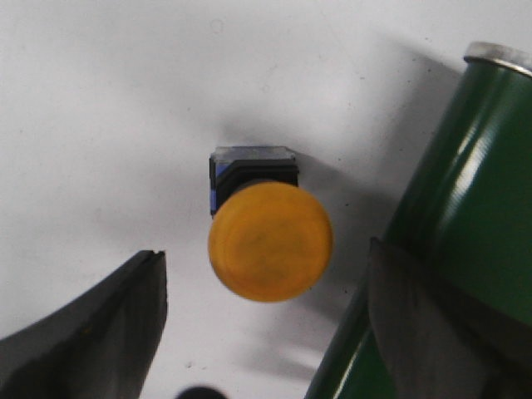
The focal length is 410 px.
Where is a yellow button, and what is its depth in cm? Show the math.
Position in the image: (270, 237)
Edges: (209, 241), (332, 241)
Apparent span = 332 - 209 = 123 px
Real span ≈ 3.8 cm
Distance from the camera = focal length · real span / apparent span = 410 · 3.8 / 123 = 12.7 cm
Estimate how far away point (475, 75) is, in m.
0.13
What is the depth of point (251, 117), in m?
0.19
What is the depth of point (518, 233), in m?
0.14
